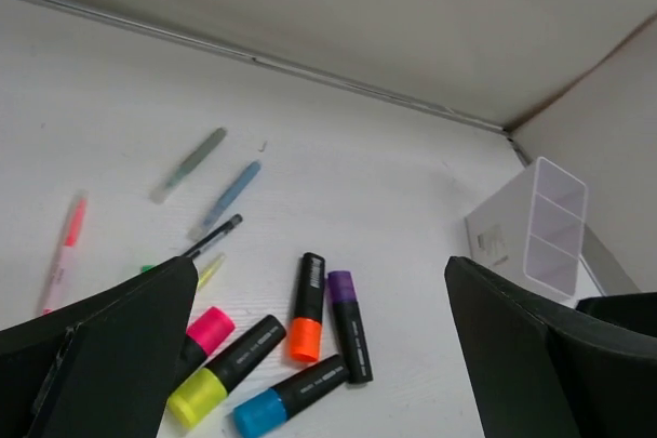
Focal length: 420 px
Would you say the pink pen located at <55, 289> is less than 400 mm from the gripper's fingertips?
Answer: Yes
